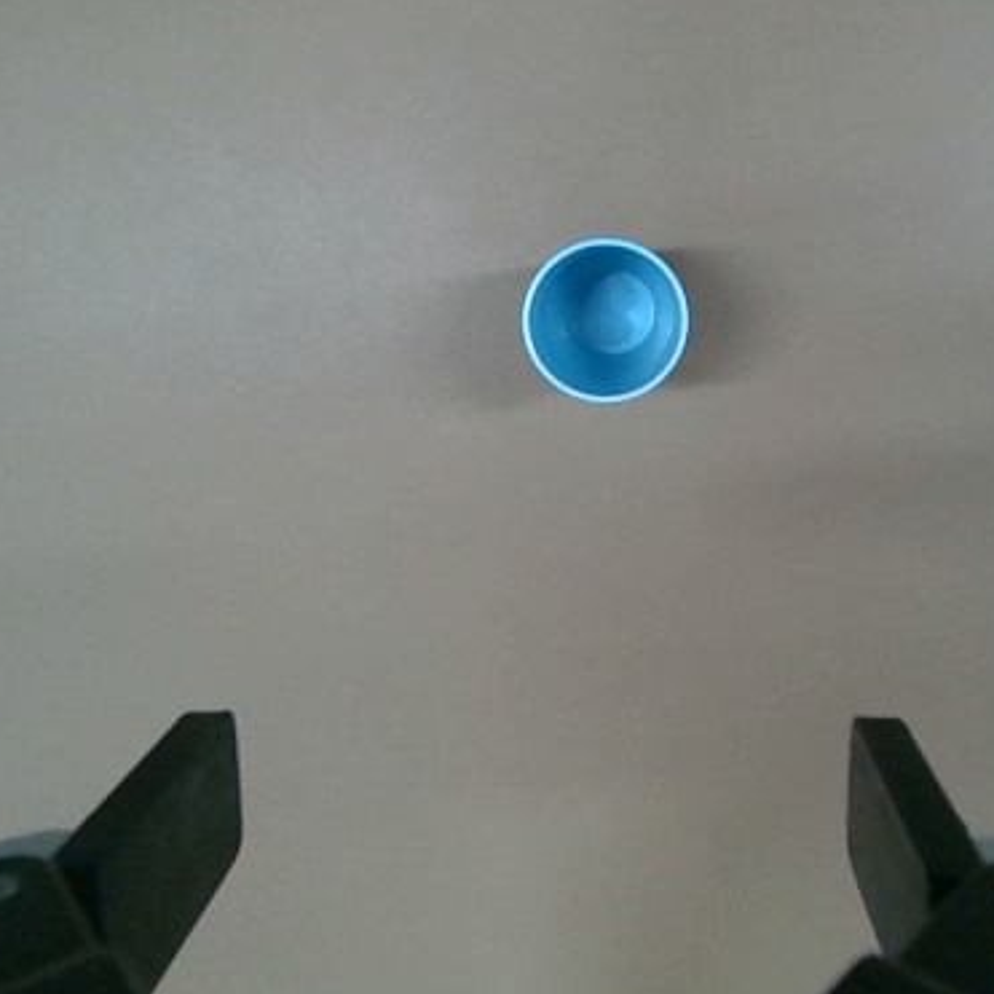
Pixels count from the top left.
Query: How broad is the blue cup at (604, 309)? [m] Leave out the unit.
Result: 0.087
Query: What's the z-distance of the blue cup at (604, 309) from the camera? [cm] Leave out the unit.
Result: 57.9
